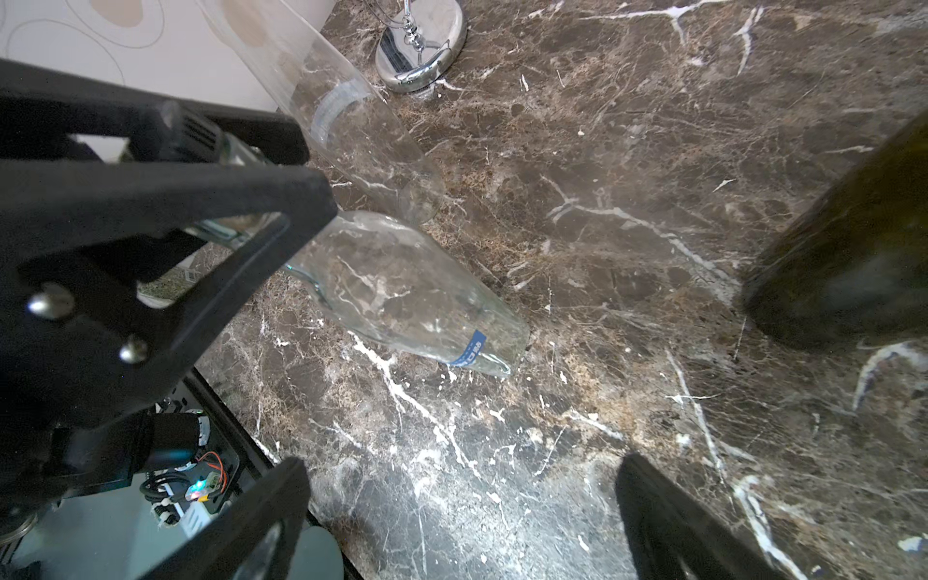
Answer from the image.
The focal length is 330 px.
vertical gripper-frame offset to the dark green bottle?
1.8 centimeters up
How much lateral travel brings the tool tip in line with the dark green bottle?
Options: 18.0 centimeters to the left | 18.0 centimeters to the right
18.0 centimeters to the right
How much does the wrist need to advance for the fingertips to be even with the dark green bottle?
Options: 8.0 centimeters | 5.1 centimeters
8.0 centimeters
